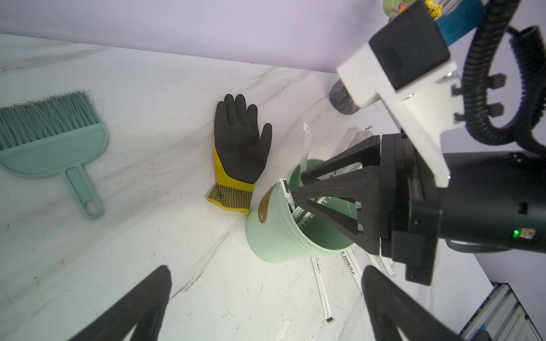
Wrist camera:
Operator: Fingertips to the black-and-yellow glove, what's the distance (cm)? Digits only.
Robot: 29.2
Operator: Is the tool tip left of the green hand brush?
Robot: No.
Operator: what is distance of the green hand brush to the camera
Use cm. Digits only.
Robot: 27.2
